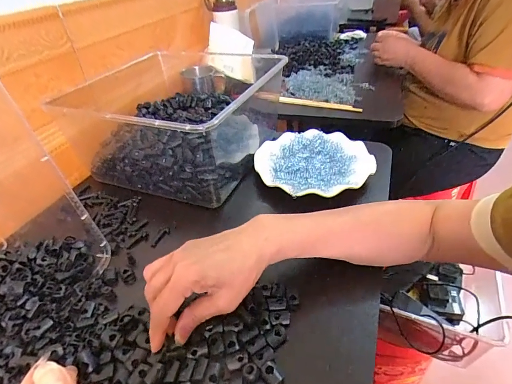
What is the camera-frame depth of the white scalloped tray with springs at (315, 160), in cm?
52.1
